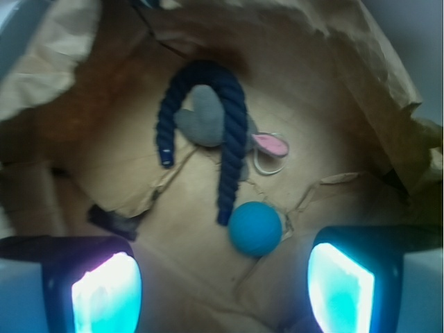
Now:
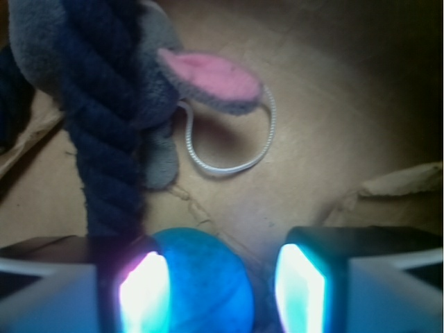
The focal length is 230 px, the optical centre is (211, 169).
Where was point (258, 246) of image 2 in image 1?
[283, 202]
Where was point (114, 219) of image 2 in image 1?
[231, 193]
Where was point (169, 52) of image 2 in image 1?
[255, 135]
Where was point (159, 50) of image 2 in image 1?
[252, 134]
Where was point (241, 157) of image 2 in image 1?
[275, 166]
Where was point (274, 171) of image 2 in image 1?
[289, 172]
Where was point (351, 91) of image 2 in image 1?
[323, 137]
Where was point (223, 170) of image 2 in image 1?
[269, 172]
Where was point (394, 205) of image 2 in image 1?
[335, 186]
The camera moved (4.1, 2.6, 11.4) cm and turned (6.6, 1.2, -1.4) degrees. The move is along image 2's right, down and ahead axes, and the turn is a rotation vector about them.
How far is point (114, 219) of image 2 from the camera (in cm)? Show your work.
Same point in image 1: (231, 193)
Lens distortion: small
Corrected for the turn = (231, 193) rotated by (-6.6, -1.2, 1.4) degrees = (226, 221)
Disparity in x = 226 − 114 = 112 px
Pixels from centre = 226 − 211 = 15 px
Depth = (focal length × move right − pixels from centre × move ahead) ÷ disparity = (230 × 4.1 − 15 × 11.4) ÷ 112 = (943 − 171) ÷ 112 = 772 ÷ 112 = 6.9 cm
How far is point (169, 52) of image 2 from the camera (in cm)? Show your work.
Same point in image 1: (255, 135)
Lens distortion: small
Corrected for the turn = (255, 135) rotated by (-6.6, -1.2, 1.4) degrees = (250, 163)
Disparity in y = 163 − 52 = 111 px
Pixels from centre = 163 − 169 = -6 px
Depth = (focal length × move down − pixels from centre × move ahead) ÷ disparity = (230 × 2.6 − (-6) × 11.4) ÷ 111 = (598 − (-68.4)) ÷ 111 = 666.4 ÷ 111 = 6.0 cm
